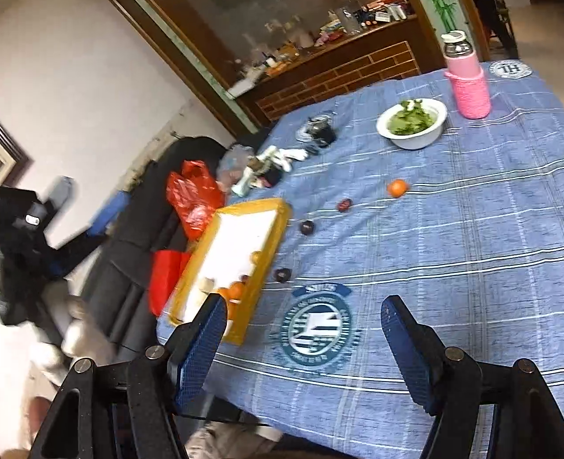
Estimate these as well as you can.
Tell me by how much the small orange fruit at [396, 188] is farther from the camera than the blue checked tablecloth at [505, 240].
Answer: roughly 14.9 cm
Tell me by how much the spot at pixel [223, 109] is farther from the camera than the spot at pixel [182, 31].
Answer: roughly 57.0 cm
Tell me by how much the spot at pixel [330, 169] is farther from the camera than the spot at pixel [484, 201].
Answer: roughly 27.3 cm
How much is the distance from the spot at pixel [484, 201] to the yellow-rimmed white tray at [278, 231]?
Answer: roughly 38.8 cm
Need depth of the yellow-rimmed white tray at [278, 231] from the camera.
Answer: roughly 54.9 cm
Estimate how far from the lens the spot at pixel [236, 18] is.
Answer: roughly 123.7 cm
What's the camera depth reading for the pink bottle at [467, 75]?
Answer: roughly 34.8 cm
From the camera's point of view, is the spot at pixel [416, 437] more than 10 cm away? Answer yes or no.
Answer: yes
